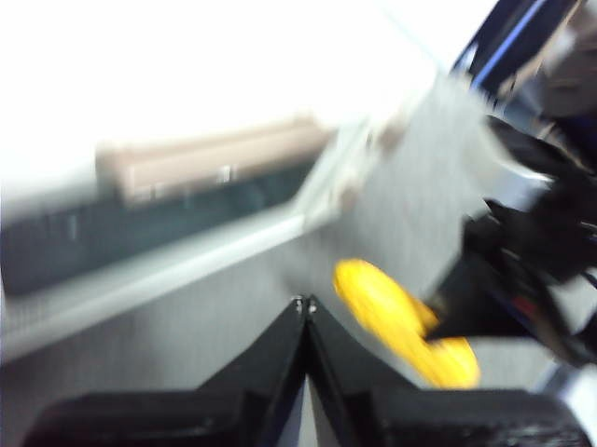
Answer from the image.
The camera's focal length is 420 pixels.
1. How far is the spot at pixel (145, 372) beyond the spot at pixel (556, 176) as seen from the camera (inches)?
About 4.3 in further away.
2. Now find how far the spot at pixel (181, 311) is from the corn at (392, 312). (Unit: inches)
My estimate is 7.2 in.
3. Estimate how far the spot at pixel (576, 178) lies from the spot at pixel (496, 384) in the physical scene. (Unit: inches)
I get 12.3 in.
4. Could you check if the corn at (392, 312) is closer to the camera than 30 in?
Yes
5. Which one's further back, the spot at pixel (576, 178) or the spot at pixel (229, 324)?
The spot at pixel (229, 324).
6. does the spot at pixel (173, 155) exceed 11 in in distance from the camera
No
